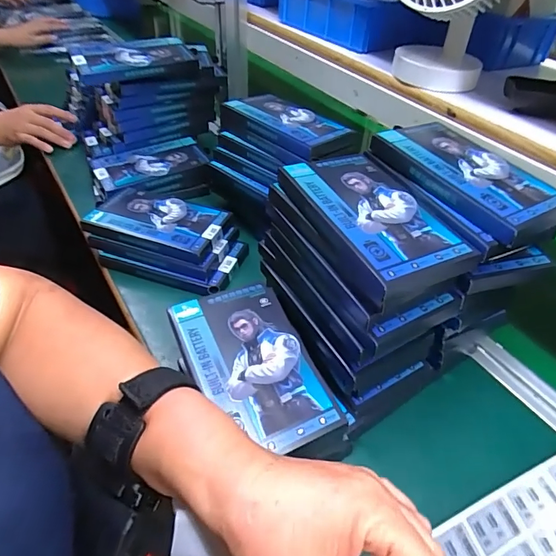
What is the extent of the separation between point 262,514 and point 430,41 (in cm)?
52.0

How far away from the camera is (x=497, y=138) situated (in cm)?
39.4

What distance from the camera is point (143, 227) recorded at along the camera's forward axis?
53.9cm

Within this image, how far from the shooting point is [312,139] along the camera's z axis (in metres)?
0.518

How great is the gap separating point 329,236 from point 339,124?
280mm

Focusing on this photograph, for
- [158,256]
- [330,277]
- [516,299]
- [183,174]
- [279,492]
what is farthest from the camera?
[183,174]

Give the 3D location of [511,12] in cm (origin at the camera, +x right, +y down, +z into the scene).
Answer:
(29.5, -33.5, 49.6)

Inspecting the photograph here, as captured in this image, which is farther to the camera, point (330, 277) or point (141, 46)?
point (141, 46)

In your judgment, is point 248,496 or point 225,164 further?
point 225,164

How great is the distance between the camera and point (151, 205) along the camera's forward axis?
0.577 meters

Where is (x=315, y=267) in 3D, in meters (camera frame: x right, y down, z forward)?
(0.034, -0.010, 0.376)

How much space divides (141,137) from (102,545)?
0.550m

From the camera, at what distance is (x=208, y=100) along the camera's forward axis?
69.4cm

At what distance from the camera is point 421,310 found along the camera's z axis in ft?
1.144

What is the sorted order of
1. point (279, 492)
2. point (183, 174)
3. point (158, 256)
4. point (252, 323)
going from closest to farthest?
1. point (279, 492)
2. point (252, 323)
3. point (158, 256)
4. point (183, 174)

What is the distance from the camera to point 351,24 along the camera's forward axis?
57.6cm

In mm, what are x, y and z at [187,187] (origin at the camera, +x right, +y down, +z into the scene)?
(-139, -143, 668)

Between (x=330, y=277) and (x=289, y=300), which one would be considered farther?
(x=289, y=300)

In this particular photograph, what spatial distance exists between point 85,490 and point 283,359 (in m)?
0.163

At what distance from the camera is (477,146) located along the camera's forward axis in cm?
39.9

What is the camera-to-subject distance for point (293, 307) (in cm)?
43.1

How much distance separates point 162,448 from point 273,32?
605 millimetres

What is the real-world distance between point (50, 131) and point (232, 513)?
0.747m
